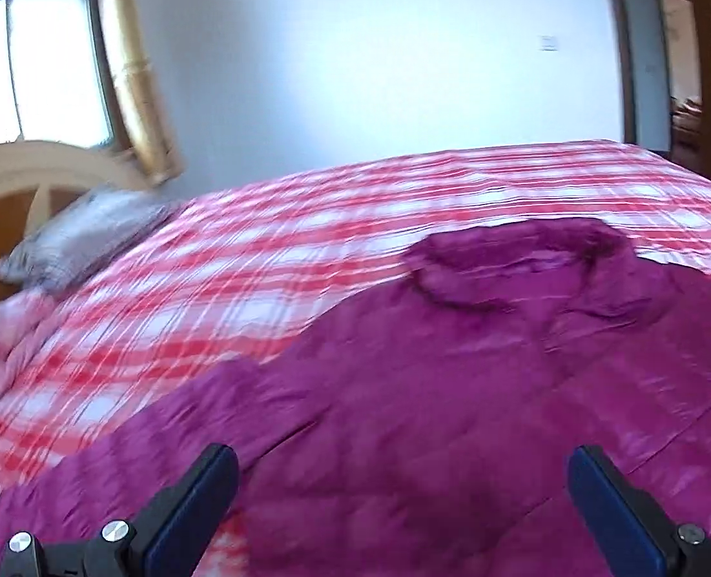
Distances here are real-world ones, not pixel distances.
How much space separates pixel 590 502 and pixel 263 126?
2.422 m

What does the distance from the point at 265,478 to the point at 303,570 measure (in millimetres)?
71

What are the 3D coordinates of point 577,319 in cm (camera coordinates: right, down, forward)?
(19.1, 2.3, 30.4)

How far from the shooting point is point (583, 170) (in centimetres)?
79.2

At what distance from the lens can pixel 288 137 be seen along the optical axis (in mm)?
2201

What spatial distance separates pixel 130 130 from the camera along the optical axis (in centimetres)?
154.3

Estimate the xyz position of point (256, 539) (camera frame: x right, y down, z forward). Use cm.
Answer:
(-6.3, 14.6, 19.7)

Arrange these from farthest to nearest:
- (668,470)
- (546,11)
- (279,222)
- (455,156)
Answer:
(546,11) → (455,156) → (279,222) → (668,470)

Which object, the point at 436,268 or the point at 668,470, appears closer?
the point at 668,470

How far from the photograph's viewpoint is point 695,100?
276.0 centimetres

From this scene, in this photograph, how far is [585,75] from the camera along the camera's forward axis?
176.3cm

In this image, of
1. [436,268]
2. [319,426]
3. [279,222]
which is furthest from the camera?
[279,222]

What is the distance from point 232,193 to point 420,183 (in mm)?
800

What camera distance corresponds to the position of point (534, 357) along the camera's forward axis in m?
0.278

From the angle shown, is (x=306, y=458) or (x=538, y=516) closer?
(x=538, y=516)

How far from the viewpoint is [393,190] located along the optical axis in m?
0.866

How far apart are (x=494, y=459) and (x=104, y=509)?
29.7 cm

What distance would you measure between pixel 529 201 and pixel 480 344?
442 mm

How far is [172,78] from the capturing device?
2031mm

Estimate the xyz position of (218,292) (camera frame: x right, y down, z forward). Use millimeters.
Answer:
(-202, 3, 563)

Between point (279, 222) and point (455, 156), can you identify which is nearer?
point (279, 222)

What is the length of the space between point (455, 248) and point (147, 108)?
1744 millimetres

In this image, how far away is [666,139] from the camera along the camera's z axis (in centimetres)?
309.8
